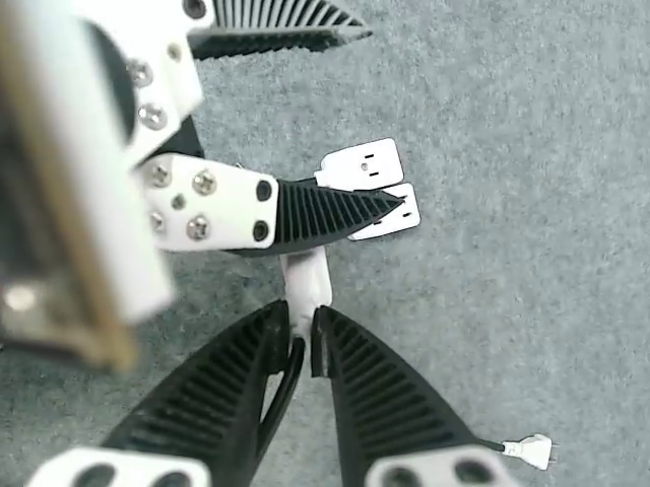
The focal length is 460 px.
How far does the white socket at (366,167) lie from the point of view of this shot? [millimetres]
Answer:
About 297 millimetres.
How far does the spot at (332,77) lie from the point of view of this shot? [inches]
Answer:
Looks like 12.3 inches.
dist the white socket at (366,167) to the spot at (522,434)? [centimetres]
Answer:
About 24.1 centimetres, straight-line.
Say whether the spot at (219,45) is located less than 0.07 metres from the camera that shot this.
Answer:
No
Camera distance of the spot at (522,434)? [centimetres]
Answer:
The spot at (522,434) sits about 35.6 centimetres away.
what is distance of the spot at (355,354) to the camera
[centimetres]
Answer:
Depth: 11.2 centimetres.
